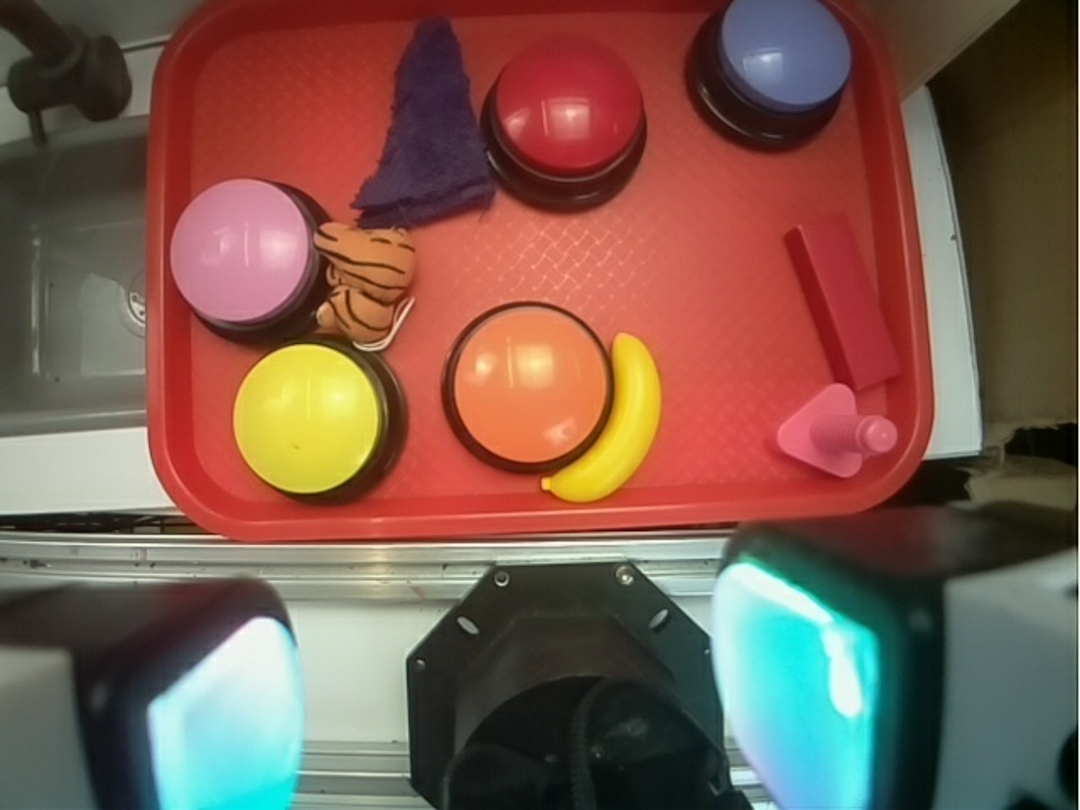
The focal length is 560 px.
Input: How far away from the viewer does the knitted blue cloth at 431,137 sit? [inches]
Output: around 11.2 in
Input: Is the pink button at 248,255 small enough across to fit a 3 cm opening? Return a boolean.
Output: false
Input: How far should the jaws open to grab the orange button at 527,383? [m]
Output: around 0.078 m
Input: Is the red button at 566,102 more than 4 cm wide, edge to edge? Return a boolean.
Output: true
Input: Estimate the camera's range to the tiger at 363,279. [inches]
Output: around 10.1 in
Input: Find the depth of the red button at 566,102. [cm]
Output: around 25.6 cm
